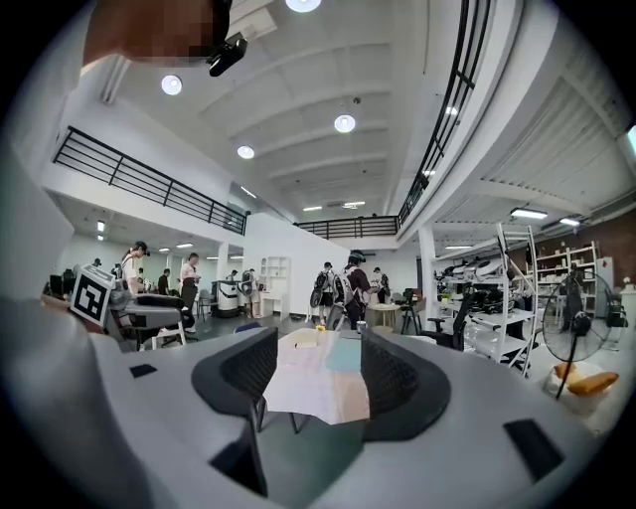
Question: Check which of the spot at pixel (220, 145) and the spot at pixel (425, 144) is farther from the camera.
Answer: the spot at pixel (220, 145)

Question: Camera-to-spot at pixel (405, 283) range? No need to be exact.
Answer: approximately 595 cm

Question: Determine whether the spot at pixel (369, 124) or the spot at pixel (397, 218) is closer to the camera.
Answer: the spot at pixel (369, 124)

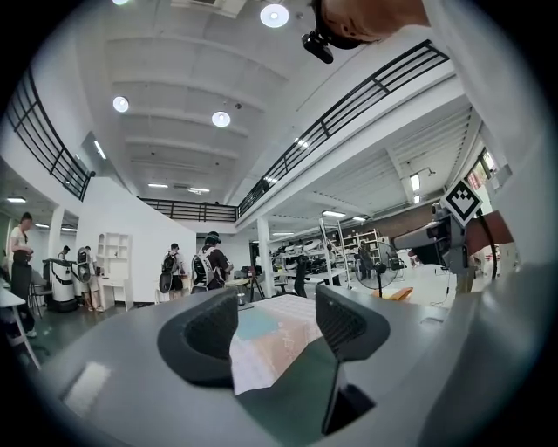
Question: Check which of the spot at pixel (246, 155) and the spot at pixel (381, 134) is farther from the camera.
Answer: the spot at pixel (246, 155)

Question: Camera-to-spot at pixel (261, 202) range? No need to be exact.
Answer: approximately 362 cm

Question: Determine whether the spot at pixel (277, 106) or the spot at pixel (368, 127) is closer to the camera.
Answer: the spot at pixel (368, 127)

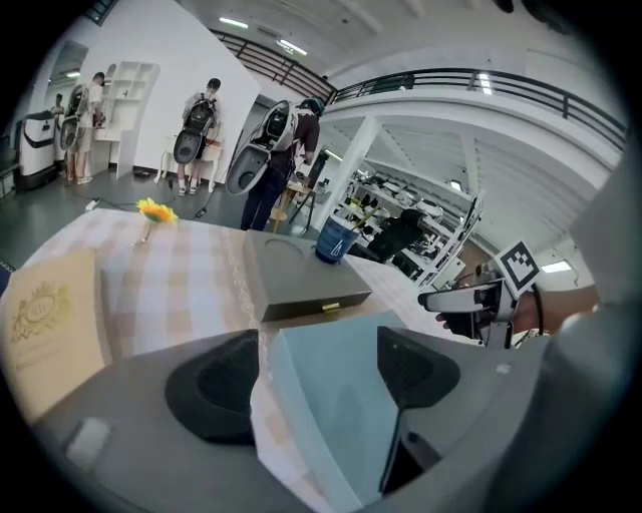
Question: Check which of the spot at pixel (197, 206) and the spot at pixel (444, 247) is farther from the camera.
Answer: the spot at pixel (197, 206)

Question: Camera-to-spot at pixel (286, 155) range? No need to be exact.
Answer: approximately 111 cm

Question: Determine whether the spot at pixel (435, 147) or the spot at pixel (376, 147) is closer to the camera.
Answer: the spot at pixel (435, 147)

